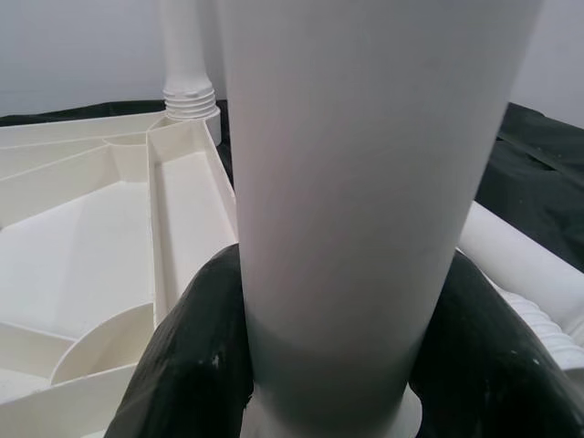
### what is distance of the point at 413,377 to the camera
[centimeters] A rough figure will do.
It's about 7 cm away.

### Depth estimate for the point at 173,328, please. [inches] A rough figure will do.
Around 2 in.

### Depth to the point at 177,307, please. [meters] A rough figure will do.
I'd say 0.06 m.

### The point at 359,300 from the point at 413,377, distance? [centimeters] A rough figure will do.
About 3 cm.

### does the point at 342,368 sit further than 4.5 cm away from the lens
Yes

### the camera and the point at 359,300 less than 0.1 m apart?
Yes

